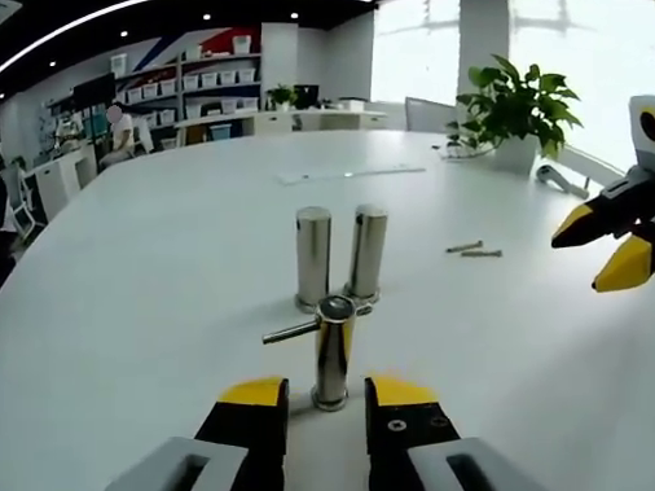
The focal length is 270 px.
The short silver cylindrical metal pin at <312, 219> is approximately 18 millimeters in width.
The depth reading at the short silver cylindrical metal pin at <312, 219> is 145 millimeters.
